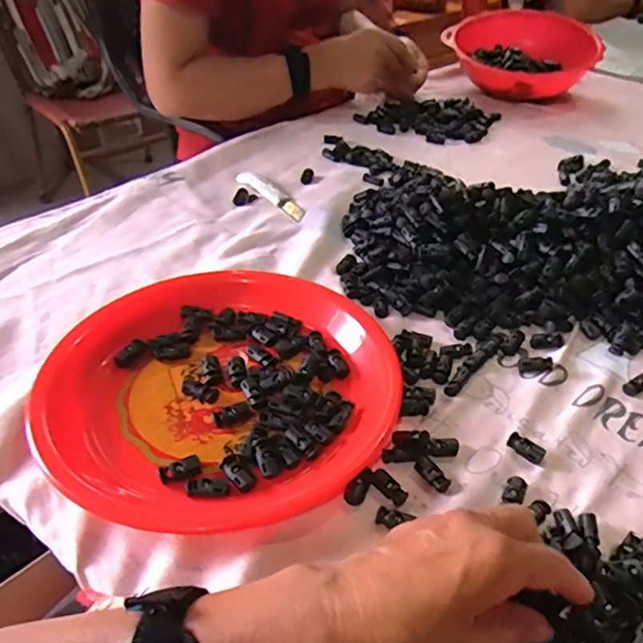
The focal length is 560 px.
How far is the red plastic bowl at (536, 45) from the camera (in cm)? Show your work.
Edges: (442, 42), (602, 42)
Actual size ≈ 26.8 cm
Size in pixels = 602 − 442 = 160 px
Distance = focal length × actual size / size in pixels = 560 × 26.8 / 160 = 93.8 cm
